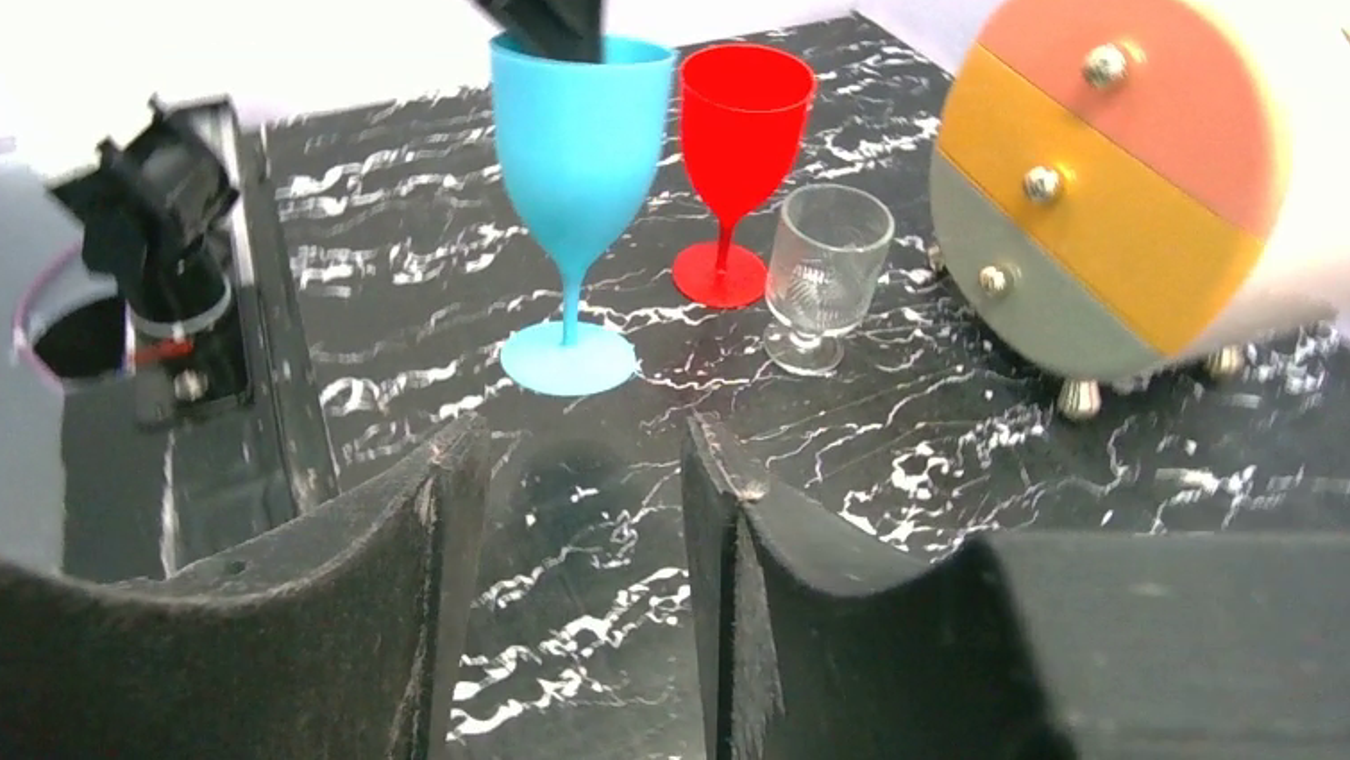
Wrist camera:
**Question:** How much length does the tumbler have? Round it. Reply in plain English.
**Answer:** I make the tumbler about 13 centimetres.

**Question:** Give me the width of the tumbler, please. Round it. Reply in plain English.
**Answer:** About 6 centimetres across.

